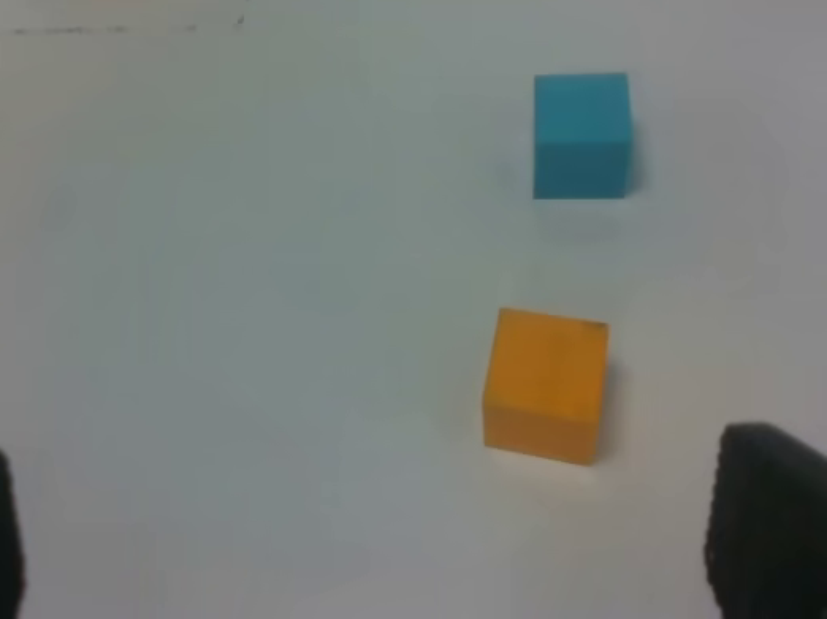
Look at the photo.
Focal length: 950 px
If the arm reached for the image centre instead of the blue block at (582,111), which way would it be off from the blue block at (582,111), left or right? Left.
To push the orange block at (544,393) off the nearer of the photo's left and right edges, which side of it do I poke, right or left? Left.
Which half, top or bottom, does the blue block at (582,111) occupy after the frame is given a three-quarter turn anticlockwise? Bottom.
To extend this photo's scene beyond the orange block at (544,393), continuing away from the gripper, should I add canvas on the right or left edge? Right.
